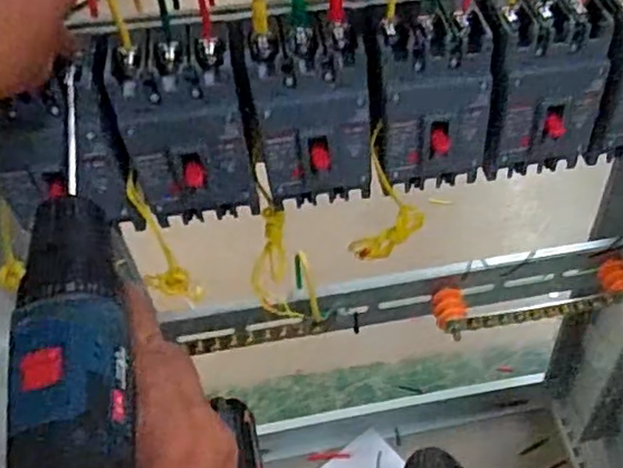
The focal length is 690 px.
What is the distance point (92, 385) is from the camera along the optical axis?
312 millimetres

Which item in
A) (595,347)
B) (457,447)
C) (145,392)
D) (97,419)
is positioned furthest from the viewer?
(457,447)

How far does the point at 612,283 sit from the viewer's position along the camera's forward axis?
0.709 m

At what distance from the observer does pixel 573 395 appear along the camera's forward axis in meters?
1.186

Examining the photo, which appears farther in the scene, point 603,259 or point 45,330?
point 603,259

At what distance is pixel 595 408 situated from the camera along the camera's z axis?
3.371ft

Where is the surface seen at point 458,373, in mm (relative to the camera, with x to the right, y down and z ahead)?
(294, 280, 1358)

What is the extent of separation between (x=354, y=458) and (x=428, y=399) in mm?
175

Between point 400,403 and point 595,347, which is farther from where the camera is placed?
point 400,403

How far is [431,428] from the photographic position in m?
1.249

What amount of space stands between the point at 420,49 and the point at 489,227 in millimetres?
1232

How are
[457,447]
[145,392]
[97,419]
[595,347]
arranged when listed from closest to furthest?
[97,419] → [145,392] → [595,347] → [457,447]

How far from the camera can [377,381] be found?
1303 mm

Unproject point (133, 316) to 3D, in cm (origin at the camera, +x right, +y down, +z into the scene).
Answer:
(-8.8, 4.2, 36.2)

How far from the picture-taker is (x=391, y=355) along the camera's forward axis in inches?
52.81

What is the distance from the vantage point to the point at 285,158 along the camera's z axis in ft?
1.582

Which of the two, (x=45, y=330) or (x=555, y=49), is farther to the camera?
(x=555, y=49)

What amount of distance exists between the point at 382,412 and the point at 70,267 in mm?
980

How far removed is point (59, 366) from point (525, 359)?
118.4 centimetres

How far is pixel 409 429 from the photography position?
1.245 metres

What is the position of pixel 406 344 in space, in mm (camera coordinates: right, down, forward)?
(189, 218, 1349)

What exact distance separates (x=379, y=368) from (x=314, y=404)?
143 mm

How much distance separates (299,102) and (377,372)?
3.162 ft
